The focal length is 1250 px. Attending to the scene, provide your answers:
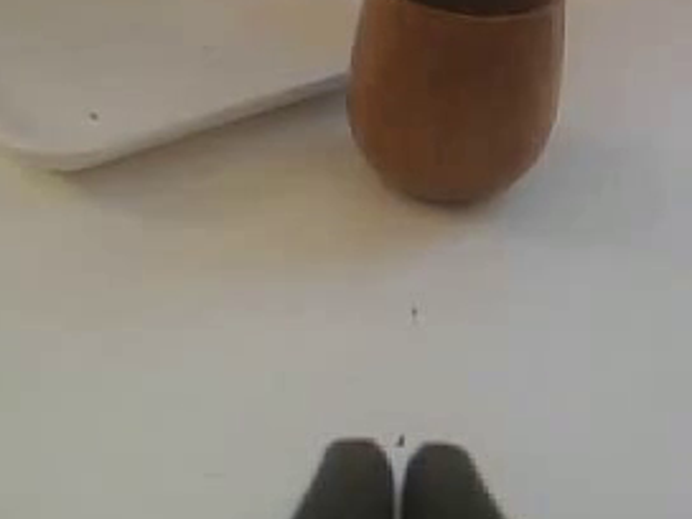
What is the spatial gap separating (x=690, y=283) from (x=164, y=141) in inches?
7.51

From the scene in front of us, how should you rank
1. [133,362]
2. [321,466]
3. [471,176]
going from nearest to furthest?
[321,466] < [133,362] < [471,176]

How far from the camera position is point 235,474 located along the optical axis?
0.335 meters

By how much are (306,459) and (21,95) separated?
216mm

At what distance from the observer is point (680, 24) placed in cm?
58.3

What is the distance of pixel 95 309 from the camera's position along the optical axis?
385mm

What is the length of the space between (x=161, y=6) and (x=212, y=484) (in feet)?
0.929

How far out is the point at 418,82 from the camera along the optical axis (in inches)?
15.93

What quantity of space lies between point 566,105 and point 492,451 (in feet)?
0.680

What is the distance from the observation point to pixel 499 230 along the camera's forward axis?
1.430 feet

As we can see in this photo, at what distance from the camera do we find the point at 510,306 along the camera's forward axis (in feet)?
1.314

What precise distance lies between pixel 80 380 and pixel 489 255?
0.144 metres

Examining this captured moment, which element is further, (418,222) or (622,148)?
(622,148)

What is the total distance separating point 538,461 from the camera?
34.6 cm

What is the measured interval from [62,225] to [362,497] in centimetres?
33.1

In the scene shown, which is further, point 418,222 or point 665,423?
point 418,222

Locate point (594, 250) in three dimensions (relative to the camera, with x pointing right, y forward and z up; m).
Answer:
(0.086, 0.430, 0.003)

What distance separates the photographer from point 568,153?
0.480m

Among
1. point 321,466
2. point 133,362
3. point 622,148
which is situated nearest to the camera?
point 321,466

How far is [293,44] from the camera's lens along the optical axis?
0.533 m

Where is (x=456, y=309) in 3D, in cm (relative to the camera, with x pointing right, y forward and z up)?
(3.5, 39.7, -1.6)

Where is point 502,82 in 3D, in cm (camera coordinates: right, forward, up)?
(5.1, 40.3, 5.7)

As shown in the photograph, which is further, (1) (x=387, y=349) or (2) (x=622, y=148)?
(2) (x=622, y=148)
